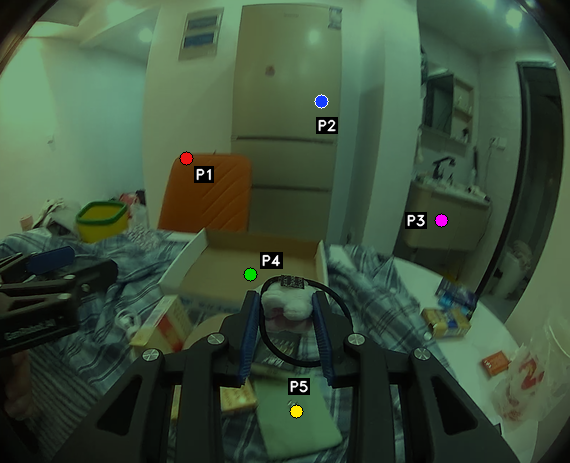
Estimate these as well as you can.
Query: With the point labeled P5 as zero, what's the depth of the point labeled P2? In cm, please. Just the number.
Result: 74.8
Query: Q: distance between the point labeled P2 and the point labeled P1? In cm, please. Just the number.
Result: 67.0
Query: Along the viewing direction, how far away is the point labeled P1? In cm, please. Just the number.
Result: 70.2
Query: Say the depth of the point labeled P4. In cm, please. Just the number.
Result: 37.8
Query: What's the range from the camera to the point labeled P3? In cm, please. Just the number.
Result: 118.6
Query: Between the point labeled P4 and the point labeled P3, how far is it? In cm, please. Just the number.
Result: 136.4
